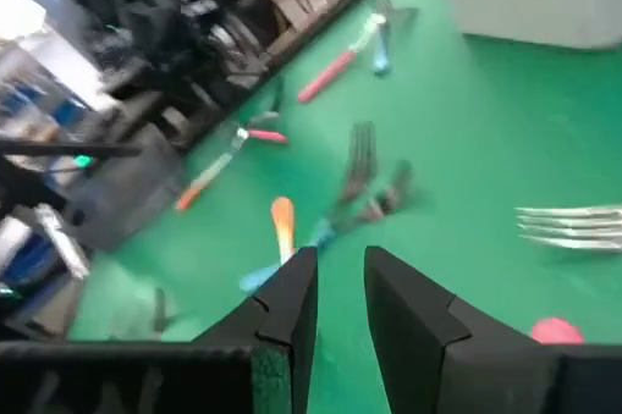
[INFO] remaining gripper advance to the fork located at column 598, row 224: 85 millimeters
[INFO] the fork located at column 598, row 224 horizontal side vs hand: right
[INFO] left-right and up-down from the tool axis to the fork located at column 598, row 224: 139 millimeters right; 27 millimeters down
